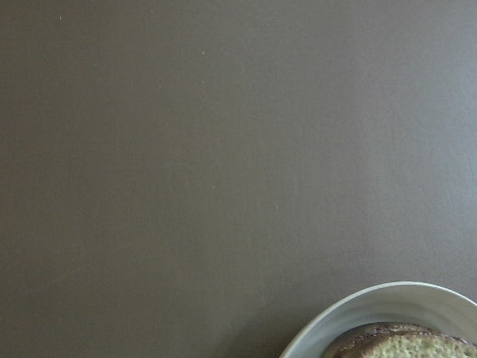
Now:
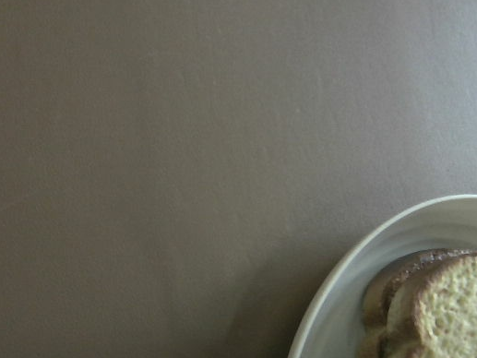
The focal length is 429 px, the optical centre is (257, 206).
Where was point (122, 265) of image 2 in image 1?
[133, 328]
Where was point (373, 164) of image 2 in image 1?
[336, 250]
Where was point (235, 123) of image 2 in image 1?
[227, 218]
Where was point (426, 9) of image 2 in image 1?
[388, 123]
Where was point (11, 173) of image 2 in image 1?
[58, 257]
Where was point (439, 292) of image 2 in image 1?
out of view
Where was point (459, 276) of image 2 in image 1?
[387, 350]
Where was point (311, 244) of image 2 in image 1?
[281, 314]
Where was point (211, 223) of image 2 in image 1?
[203, 297]
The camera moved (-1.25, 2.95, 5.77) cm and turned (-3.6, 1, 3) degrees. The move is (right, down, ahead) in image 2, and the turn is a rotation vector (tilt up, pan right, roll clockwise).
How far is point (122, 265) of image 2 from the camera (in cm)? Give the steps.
Same point in image 1: (133, 328)
Lens distortion: small
With the camera's turn undone = (133, 328) rotated by (3.6, -1, -3) degrees = (133, 306)
Parallax in y = 306 − 265 = 41 px
Pixels from centre = 306 − 206 = 100 px
Depth = (focal length × move down − pixels from centre × move ahead) ÷ parallax = (429 × 2.95 − 100 × 5.77) ÷ 41 = (1265.55 − 577) ÷ 41 = 688.55 ÷ 41 = 16.8 cm
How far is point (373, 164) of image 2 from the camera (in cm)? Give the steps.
Same point in image 1: (336, 250)
Lens distortion: small
With the camera's turn undone = (336, 250) rotated by (3.6, -1, -3) degrees = (329, 219)
Parallax in y = 219 − 164 = 55 px
Pixels from centre = 219 − 206 = 13 px
Depth = (focal length × move down − pixels from centre × move ahead) ÷ parallax = (429 × 2.95 − 13 × 5.77) ÷ 55 = (1265.55 − 75.01) ÷ 55 = 1190.54 ÷ 55 = 21.6 cm
